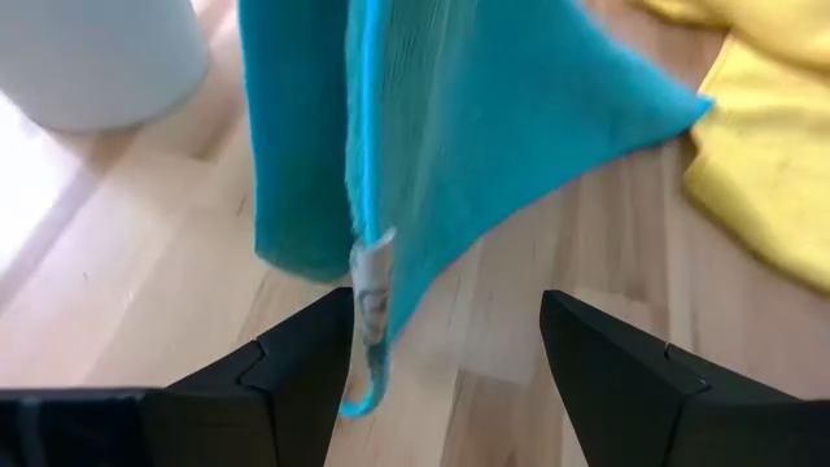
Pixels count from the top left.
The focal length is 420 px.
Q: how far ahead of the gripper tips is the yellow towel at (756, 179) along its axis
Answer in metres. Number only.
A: 0.12
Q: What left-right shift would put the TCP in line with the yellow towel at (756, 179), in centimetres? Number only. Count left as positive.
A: -17
